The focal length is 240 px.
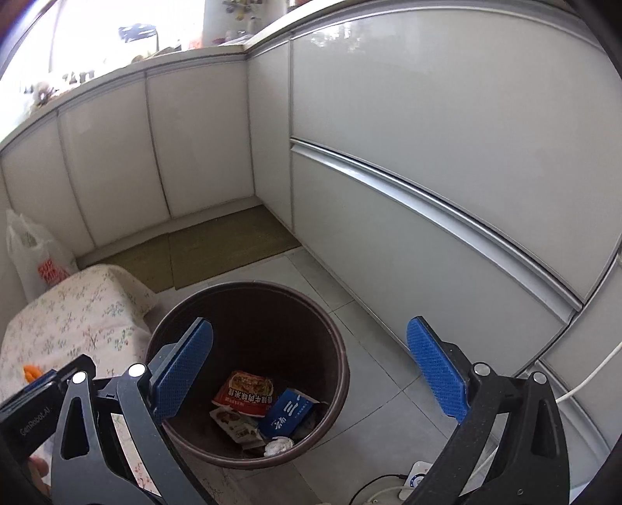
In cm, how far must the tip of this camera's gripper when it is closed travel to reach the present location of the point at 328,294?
59.3

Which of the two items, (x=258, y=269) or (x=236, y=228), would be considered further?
(x=236, y=228)

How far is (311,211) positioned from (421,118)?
0.417 metres

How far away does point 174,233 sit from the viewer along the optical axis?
0.970 meters

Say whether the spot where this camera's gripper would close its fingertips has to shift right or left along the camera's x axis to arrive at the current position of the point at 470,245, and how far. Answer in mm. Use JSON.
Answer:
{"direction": "right", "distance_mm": 215}

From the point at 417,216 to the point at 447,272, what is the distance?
3.95 inches

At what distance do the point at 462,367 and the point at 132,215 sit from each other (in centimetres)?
110.7

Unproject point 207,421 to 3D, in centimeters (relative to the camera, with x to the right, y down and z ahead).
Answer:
(-18.7, 30.2, 32.2)

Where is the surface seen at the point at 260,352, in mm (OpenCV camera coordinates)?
(-96, 189, 420)

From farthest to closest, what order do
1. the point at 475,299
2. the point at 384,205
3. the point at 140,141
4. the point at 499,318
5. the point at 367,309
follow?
the point at 140,141
the point at 367,309
the point at 384,205
the point at 475,299
the point at 499,318

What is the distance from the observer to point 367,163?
404 millimetres

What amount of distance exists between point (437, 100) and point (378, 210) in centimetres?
22.9

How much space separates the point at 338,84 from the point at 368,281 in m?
0.428

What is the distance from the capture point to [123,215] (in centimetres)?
77.0

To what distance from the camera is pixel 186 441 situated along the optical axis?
16.4 cm

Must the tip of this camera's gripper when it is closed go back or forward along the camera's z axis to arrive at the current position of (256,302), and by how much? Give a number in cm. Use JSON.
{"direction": "forward", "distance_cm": 22.6}

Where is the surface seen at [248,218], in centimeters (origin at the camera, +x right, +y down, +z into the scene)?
(-28.6, -16.0, 106.5)

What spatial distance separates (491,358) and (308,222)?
0.574m

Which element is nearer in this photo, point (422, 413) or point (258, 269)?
point (422, 413)

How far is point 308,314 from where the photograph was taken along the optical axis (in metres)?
0.324

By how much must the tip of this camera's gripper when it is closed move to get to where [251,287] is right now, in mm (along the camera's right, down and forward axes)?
(-90, 13, 215)

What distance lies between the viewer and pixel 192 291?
0.708 m

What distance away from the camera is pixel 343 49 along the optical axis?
0.331 metres

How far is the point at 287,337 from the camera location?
382 millimetres

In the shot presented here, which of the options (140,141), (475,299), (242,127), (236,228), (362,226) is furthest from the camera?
(236,228)

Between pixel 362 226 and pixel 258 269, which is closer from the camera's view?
pixel 362 226

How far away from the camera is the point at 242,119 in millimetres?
850
